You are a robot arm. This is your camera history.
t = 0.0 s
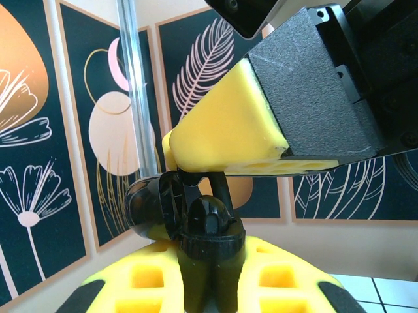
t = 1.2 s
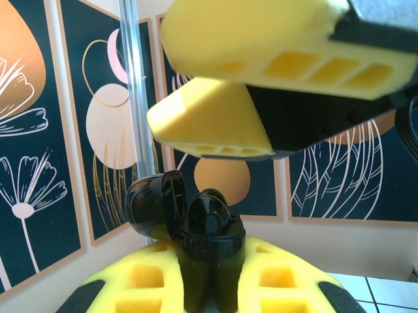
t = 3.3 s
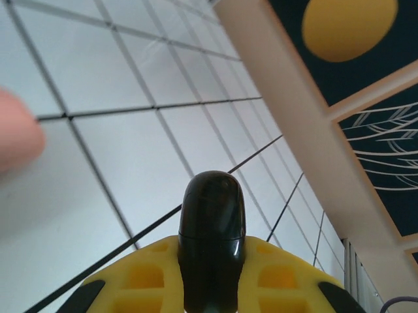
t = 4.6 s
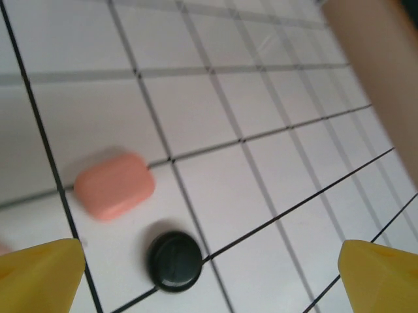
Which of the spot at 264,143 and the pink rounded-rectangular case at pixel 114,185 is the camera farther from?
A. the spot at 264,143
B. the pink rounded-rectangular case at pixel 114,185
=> A
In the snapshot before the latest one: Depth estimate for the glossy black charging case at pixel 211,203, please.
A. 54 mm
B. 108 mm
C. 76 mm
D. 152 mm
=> C
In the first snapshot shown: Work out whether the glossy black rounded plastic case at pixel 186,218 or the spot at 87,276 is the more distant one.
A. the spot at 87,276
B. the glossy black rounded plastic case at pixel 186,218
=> A
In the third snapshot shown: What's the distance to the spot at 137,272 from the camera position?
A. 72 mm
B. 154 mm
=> A
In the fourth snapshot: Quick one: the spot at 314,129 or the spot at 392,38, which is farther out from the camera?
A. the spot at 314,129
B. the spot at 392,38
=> B
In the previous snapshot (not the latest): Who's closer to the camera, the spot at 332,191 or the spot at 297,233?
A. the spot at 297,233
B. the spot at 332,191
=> A
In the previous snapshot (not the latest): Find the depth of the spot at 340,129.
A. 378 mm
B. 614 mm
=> B
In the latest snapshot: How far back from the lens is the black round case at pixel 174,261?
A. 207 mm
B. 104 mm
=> A
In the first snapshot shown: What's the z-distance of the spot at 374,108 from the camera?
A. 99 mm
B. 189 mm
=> A
